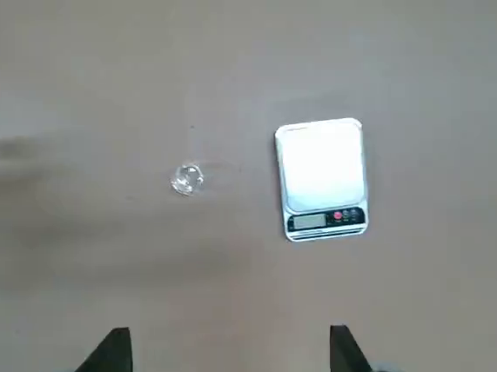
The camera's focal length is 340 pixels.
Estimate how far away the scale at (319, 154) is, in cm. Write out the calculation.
True size: about 20.2 cm
Edge pixels: (317, 122), (328, 238)
Size in the image = sqrt((328 - 317)^2 + (238 - 122)^2) = 117 px
Distance = focal length * true size / size in the image = 340 * 20.2 / 117 = 58.7 cm
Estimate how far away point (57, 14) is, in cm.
54.9
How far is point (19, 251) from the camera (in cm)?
61.0
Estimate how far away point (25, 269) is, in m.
0.615
